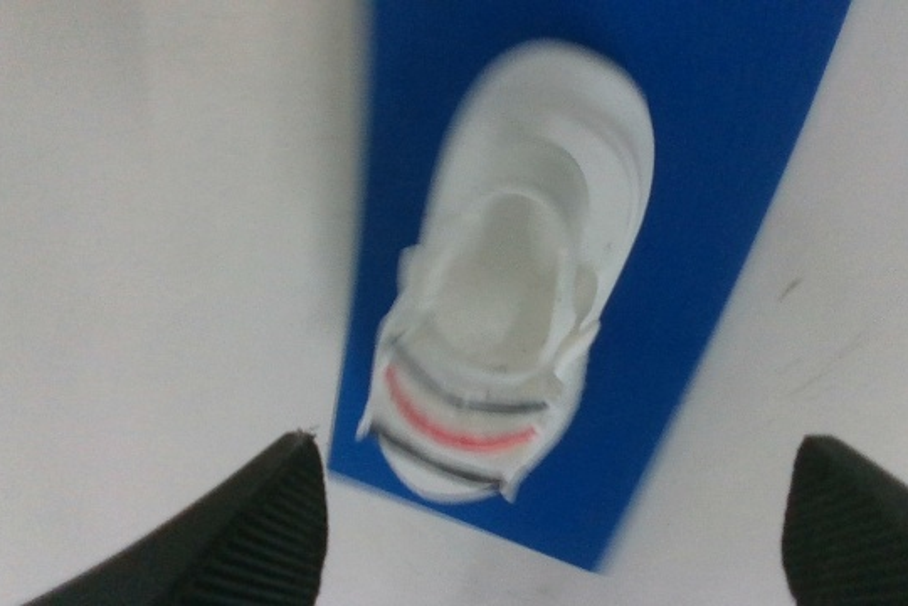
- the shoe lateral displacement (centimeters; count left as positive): +0.4
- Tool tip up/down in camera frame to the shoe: up
